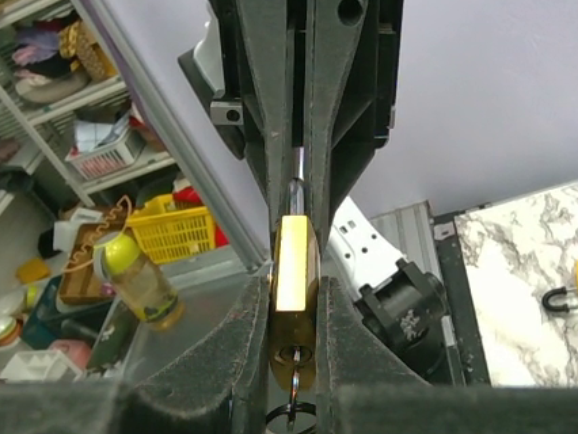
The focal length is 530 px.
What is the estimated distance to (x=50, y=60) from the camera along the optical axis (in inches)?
87.17

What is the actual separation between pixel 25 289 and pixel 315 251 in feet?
8.651

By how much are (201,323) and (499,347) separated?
17.93 inches

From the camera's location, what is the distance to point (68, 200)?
2.799m

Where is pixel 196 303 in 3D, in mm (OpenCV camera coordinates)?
(-153, 142, 891)

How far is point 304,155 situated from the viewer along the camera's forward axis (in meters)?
0.168

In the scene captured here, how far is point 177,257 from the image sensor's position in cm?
208.2

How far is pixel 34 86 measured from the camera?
2258mm

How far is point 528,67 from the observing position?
0.684m

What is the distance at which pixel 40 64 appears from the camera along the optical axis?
2.229 meters

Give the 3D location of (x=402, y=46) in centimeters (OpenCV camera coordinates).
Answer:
(14.8, -22.2, 68.7)

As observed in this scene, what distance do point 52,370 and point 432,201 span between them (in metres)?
1.564

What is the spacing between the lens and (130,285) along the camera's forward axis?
2.652ft

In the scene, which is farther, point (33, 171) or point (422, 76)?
point (33, 171)

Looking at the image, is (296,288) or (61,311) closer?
(296,288)

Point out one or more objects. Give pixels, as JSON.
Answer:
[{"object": "key", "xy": [292, 361]}]

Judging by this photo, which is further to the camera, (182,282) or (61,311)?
(61,311)

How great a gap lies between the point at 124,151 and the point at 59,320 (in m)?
0.754
